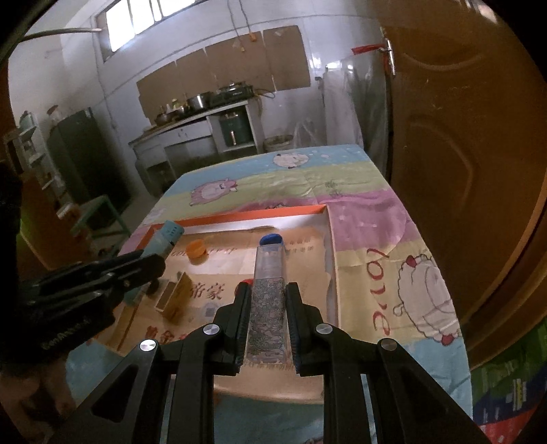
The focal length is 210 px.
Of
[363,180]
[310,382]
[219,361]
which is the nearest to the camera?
[219,361]

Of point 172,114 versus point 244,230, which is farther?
point 172,114

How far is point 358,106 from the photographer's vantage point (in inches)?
48.56

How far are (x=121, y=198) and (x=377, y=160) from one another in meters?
2.94

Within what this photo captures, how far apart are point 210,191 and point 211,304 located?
11.74 inches

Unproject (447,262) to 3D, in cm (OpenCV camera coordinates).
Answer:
(54.5, 8.9, 47.3)

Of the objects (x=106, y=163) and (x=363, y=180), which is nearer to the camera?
(x=363, y=180)

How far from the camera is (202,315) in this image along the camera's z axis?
218 millimetres

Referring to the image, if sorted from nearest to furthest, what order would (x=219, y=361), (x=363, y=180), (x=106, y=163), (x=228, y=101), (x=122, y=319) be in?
(x=219, y=361), (x=122, y=319), (x=363, y=180), (x=228, y=101), (x=106, y=163)

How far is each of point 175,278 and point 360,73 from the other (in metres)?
1.90

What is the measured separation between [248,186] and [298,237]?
0.20 metres

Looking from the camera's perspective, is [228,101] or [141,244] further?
[228,101]

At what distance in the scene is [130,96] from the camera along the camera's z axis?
165.7cm

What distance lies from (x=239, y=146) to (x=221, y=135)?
0.19 metres

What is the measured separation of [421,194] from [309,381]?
2.580 feet

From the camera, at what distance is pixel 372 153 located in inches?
51.78

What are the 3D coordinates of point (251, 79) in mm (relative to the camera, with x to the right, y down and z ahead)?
(-167, -1441, 1573)

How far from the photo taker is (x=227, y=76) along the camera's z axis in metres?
1.57

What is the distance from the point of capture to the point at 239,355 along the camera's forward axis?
0.07 m

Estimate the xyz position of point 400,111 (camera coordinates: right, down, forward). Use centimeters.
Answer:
(56.8, -53.1, 67.0)

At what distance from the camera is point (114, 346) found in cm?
19.7

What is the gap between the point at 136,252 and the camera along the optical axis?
15.4 centimetres

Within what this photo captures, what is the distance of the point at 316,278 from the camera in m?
0.22
